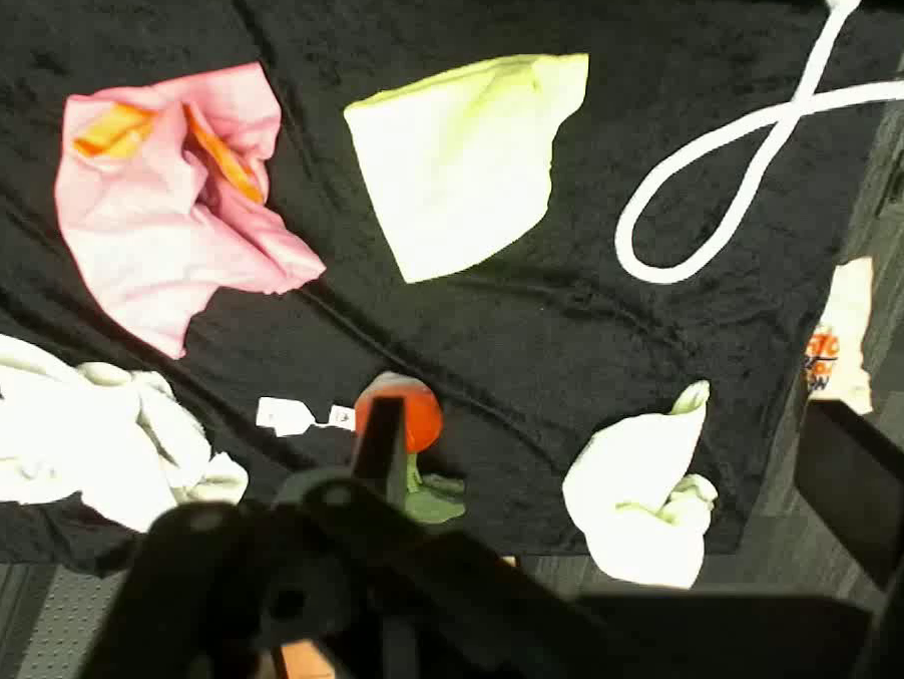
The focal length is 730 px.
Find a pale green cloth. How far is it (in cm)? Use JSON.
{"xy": [644, 487], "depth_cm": 78.2}
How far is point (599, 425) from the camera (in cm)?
77.0
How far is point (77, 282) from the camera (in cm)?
63.8
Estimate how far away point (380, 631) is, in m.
0.099
